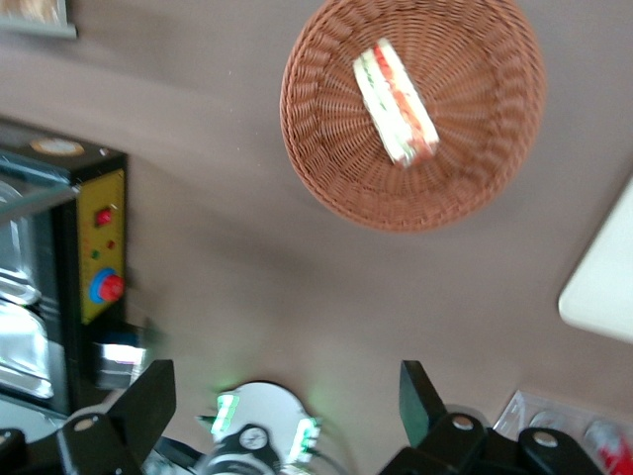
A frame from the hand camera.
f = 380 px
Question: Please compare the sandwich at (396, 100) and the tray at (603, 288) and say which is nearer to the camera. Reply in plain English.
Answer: From the camera's viewpoint, the closer of the sandwich at (396, 100) and the tray at (603, 288) is the sandwich.

